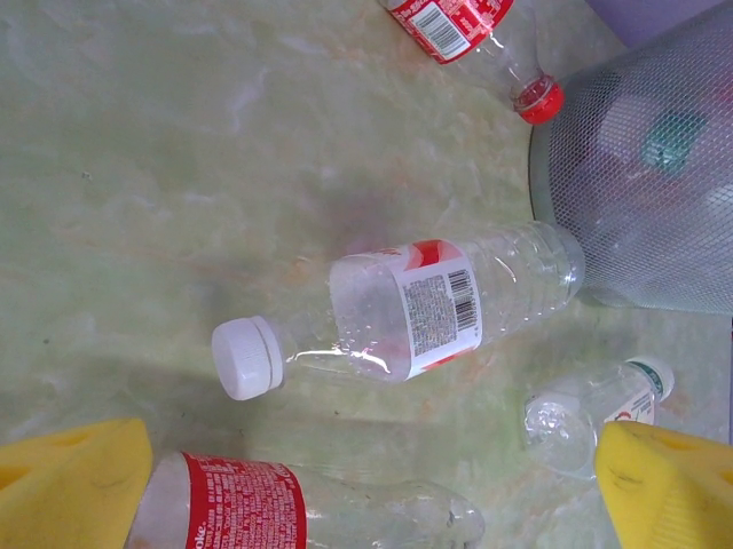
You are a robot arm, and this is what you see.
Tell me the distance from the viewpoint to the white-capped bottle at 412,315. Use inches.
7.8 in.
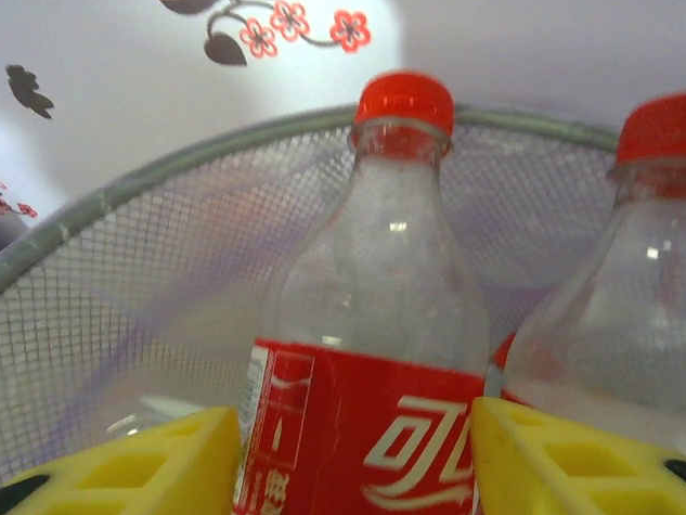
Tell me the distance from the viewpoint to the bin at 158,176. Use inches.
5.6 in.
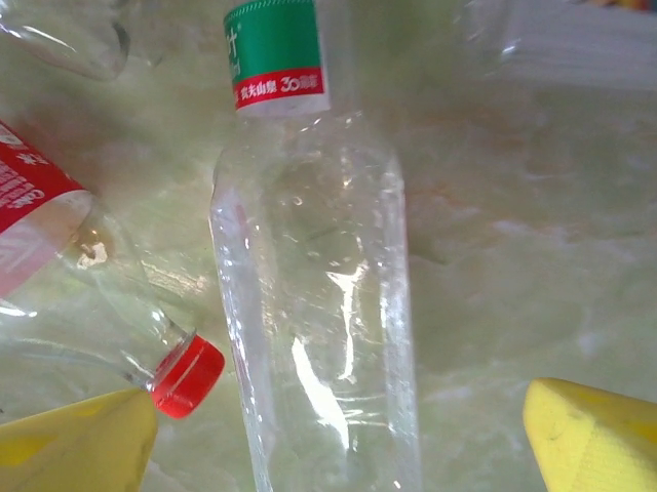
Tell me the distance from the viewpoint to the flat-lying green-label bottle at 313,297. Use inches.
7.1 in.
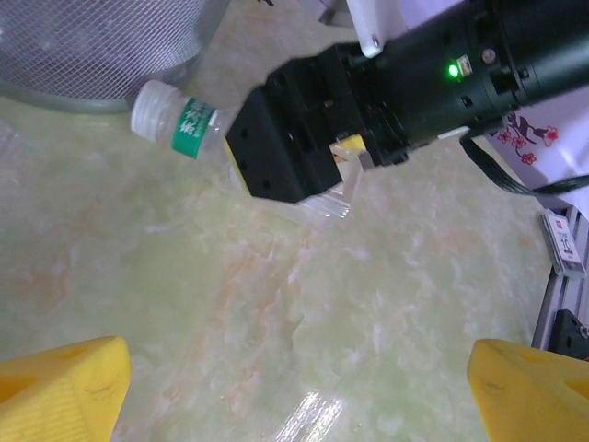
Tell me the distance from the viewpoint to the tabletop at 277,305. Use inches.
10.6 in.
